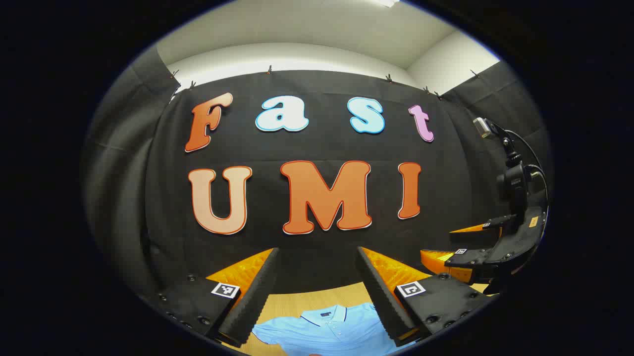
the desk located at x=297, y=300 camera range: 50.8 centimeters.
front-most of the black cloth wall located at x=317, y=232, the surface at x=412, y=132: The black cloth wall located at x=317, y=232.
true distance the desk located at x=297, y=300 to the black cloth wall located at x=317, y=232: 39.7 centimeters.
